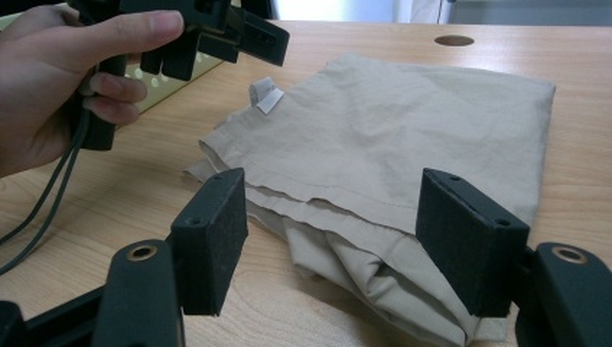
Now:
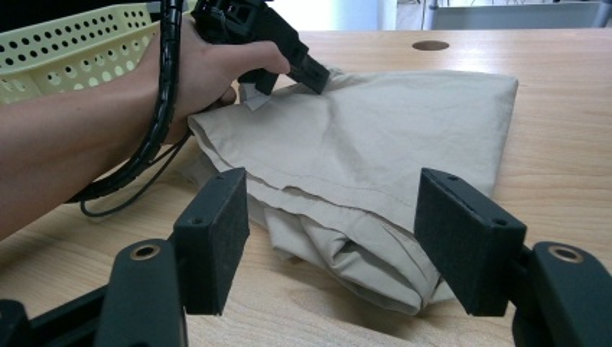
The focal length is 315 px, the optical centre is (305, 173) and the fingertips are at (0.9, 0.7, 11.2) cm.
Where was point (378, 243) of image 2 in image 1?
[421, 272]
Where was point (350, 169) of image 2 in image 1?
[383, 182]
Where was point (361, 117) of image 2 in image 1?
[390, 119]
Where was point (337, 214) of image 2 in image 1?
[371, 234]
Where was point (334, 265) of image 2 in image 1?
[368, 292]
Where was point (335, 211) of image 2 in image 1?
[369, 230]
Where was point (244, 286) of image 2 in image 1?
[263, 293]
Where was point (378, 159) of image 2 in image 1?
[414, 171]
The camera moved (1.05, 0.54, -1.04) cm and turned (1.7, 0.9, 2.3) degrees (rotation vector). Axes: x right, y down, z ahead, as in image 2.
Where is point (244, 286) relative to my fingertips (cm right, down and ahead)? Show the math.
In image 1: (263, 293)
Lens distortion: small
Without the rotation = (263, 293) rotated by (-1.7, -0.9, -2.3) degrees = (263, 306)
Parallax in y = 306 − 286 = 20 px
Pixels from centre = 306 − 173 = 133 px
Depth = (focal length × move down − pixels from centre × move ahead) ÷ parallax = (315 × 0.54 − 133 × (-1.04)) ÷ 20 = (170.1 − (-138.32)) ÷ 20 = 308.42 ÷ 20 = 15.4 cm
Right of the camera = (x − centre x) × depth ÷ focal length = (244 − 305) × 15.4 ÷ 315 = -3.0 cm
Down from the camera = (y − centre y) × depth ÷ focal length = (286 − 173) × 15.4 ÷ 315 = 5.5 cm
From the fingertips = (right, down, depth) − fingertips = (-3.0, 5.5, 15.4) − (0.9, 0.7, 11.2) = (-3.9, 4.8, 4.2) cm
Is that point where the fingertips would close? no
